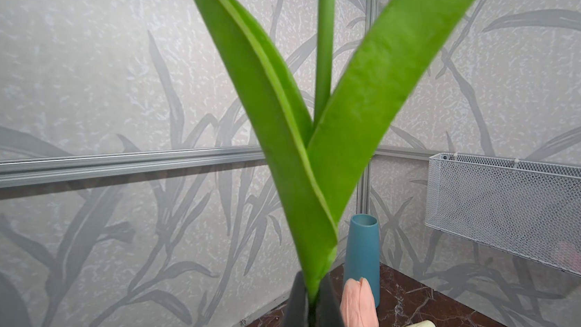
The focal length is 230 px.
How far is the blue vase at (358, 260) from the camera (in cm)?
57.5
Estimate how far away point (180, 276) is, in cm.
47.8
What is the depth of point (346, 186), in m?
0.07
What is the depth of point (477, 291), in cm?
65.4
